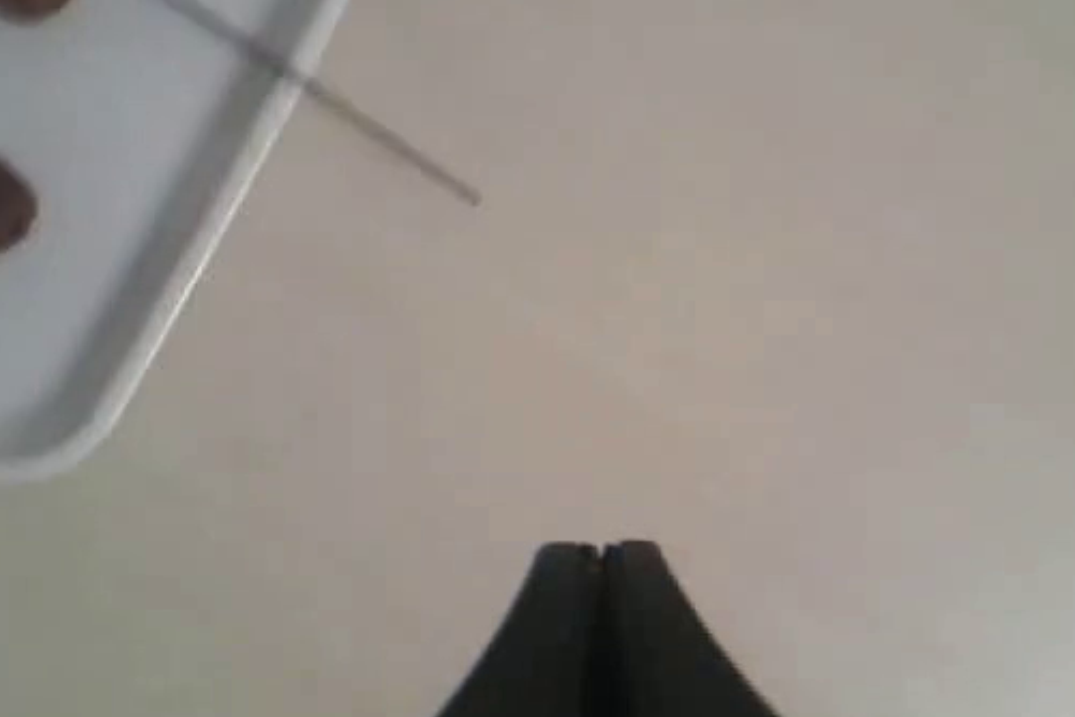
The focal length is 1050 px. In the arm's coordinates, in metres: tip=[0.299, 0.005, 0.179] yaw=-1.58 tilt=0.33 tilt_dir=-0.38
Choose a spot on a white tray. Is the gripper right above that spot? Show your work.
White tray: pixel (136, 123)
Where the gripper would land: (501, 411)
Offset right in the picture ~ -0.103 m
Offset up in the picture ~ 0.080 m
Picture right, in the arm's axes = (cos(yaw), sin(yaw)) = (cos(-1.58), sin(-1.58)) = (-0.009, -1.000)
Picture up, in the arm's axes = (-sin(yaw), cos(yaw)) = (1.000, -0.009)
Move = offset right * picture right + offset up * picture up = -0.103 * (-0.009, -1.000) + 0.080 * (1.000, -0.009) = (0.081, 0.102) m
New position = tip + move = (0.299, 0.005) + (0.081, 0.102) = (0.380, 0.107) m
Length of the move = sqrt(0.081**2 + 0.102**2) = 0.130 m
Lined up (within 0.02 m)? 0.130 >= 0.02, so no
